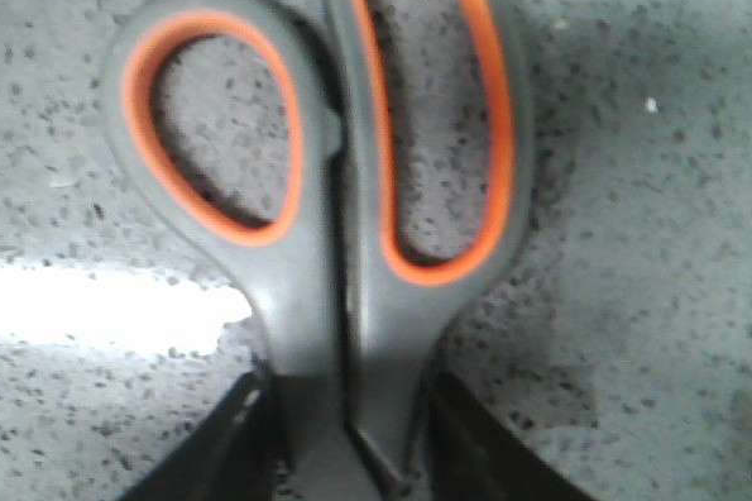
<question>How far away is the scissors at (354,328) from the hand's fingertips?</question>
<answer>Roughly 2.0 centimetres.</answer>
